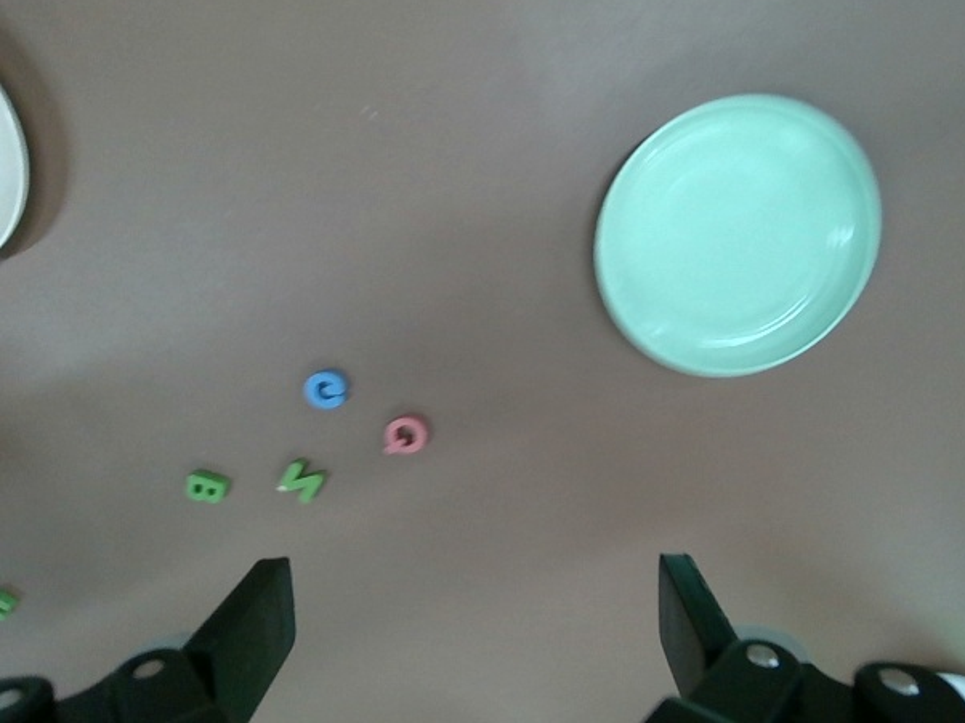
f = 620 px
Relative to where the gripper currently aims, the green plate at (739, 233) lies 18cm right and 10cm up.
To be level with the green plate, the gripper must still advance 31cm.
